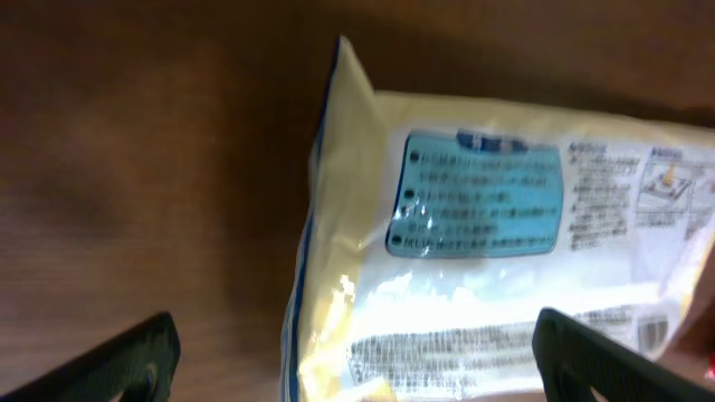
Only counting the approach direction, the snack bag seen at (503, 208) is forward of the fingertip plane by 3.0 cm.
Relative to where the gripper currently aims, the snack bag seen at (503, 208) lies 4.6 cm right and 2.1 cm up.
